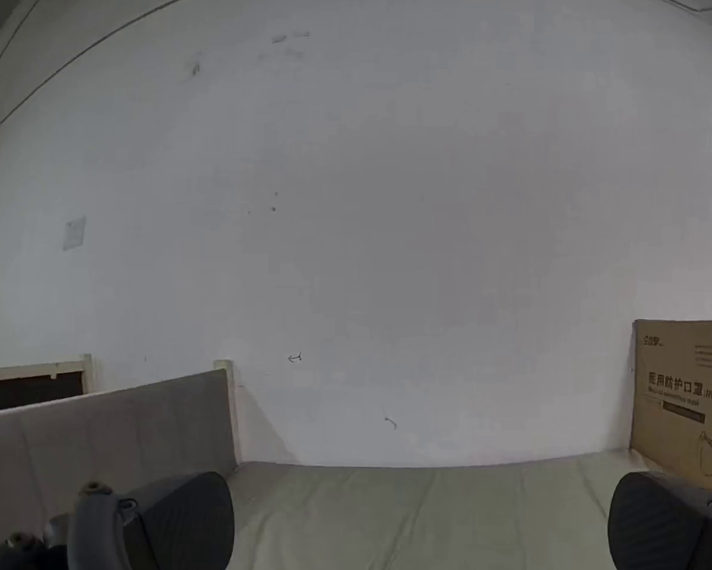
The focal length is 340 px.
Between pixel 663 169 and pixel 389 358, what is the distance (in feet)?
4.59

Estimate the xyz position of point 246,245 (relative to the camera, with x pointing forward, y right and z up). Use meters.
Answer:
(1.248, -0.415, 0.151)

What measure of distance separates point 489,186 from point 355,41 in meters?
0.92

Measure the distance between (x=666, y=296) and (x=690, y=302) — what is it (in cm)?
14.7

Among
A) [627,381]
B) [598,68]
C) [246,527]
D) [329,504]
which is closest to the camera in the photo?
[246,527]

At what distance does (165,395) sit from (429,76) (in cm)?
144.4

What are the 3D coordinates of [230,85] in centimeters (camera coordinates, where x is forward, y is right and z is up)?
(137.0, -62.2, 93.1)

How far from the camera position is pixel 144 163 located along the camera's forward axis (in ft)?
4.59

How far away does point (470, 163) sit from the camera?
1.13 m

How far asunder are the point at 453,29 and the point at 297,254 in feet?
3.97

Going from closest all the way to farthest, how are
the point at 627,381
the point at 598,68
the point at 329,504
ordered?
the point at 329,504 < the point at 627,381 < the point at 598,68

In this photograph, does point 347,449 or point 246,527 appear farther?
point 347,449

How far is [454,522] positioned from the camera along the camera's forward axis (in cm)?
65.7

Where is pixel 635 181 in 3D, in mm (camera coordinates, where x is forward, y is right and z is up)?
(994, 1085, 455)

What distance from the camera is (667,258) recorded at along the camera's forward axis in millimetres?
940

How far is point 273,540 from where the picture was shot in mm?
626

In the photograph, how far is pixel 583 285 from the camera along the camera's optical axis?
1009 mm

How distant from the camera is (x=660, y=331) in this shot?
79.7 centimetres

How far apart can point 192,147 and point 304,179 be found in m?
0.60

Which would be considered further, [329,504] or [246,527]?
[329,504]

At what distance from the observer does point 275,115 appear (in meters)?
1.30

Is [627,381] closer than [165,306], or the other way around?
[627,381]

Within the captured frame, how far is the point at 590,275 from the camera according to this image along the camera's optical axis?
100.6cm
